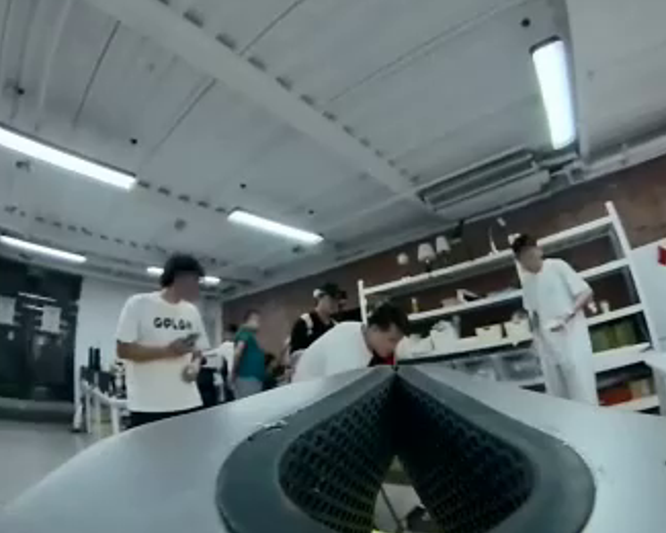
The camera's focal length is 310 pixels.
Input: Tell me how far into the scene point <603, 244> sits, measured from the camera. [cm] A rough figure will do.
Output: 250 cm
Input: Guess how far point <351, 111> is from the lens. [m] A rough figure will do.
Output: 2.25 m
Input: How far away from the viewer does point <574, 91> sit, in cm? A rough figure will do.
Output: 165 cm
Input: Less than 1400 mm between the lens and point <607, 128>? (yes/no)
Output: no
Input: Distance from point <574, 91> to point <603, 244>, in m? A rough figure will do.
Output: 1.76 m
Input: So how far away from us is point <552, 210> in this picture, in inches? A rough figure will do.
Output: 115 in
